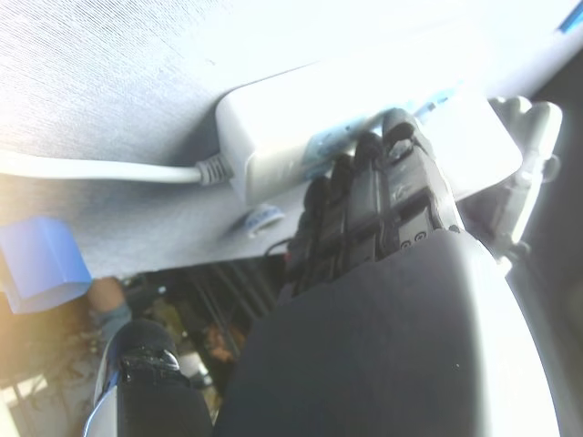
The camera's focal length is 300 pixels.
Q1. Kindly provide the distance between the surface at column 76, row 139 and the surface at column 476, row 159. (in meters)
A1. 0.199

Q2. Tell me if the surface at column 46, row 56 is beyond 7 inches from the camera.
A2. No

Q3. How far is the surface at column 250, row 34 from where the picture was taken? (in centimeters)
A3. 11.3

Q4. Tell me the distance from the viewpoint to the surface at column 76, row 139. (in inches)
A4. 4.4

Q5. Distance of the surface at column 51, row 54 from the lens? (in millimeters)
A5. 81

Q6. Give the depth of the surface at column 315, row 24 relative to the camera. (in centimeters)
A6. 12.6

